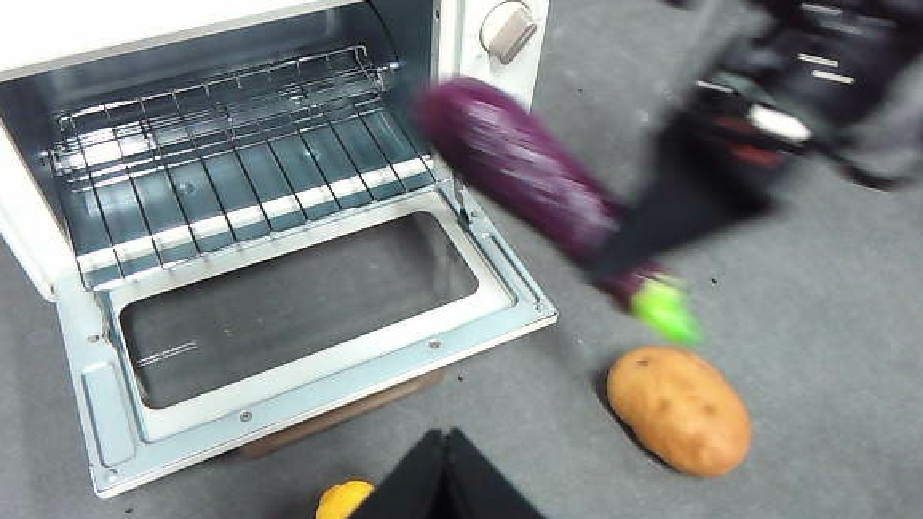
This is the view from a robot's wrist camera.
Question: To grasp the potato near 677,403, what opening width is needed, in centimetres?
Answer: 6.3 cm

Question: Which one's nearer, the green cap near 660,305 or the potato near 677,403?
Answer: The green cap

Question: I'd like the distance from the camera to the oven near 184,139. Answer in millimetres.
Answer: 569 mm

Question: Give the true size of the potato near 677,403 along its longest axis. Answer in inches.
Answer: 3.6 in

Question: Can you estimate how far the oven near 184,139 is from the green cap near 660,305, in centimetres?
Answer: 42.0 cm

